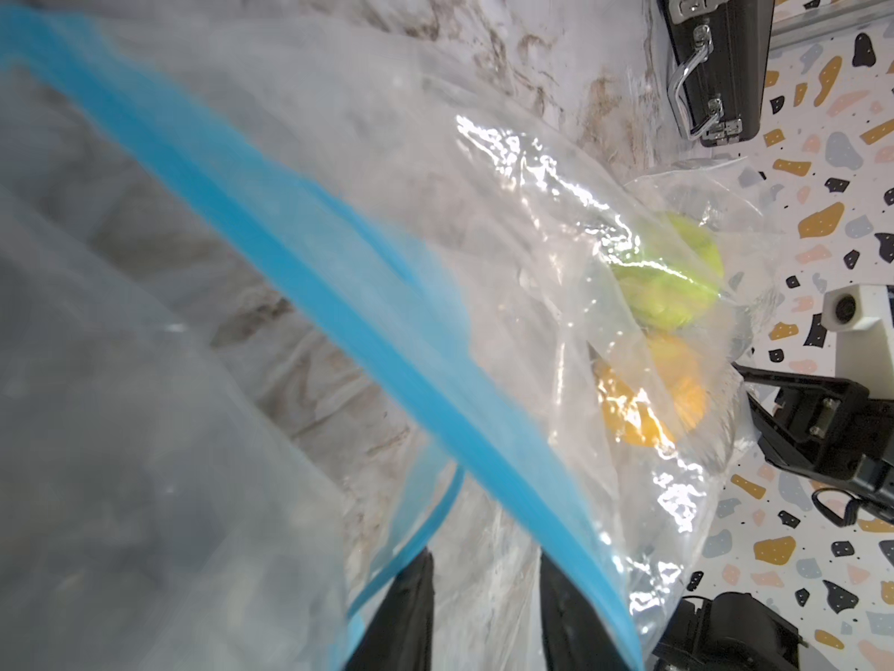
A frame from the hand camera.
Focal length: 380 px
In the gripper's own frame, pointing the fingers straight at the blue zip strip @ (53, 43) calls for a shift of 2.7in to the left and 4.0in up.
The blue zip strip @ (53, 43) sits 4.9in from the gripper's fingertips.
